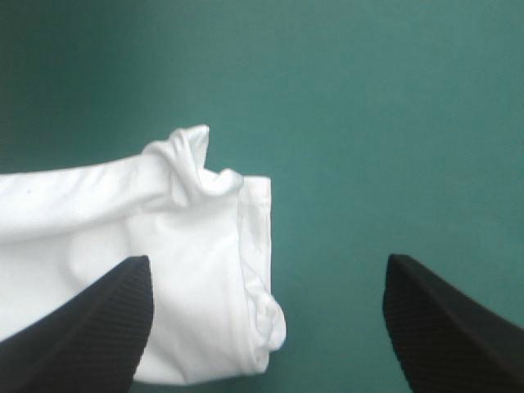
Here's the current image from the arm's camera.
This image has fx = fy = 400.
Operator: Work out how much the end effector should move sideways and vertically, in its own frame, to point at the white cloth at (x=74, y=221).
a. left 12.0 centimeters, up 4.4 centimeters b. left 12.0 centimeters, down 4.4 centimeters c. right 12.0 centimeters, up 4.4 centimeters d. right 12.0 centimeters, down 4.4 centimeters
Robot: b.
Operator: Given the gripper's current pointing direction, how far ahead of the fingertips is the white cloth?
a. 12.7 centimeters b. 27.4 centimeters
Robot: a.
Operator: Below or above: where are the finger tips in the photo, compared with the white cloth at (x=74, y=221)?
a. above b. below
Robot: b.
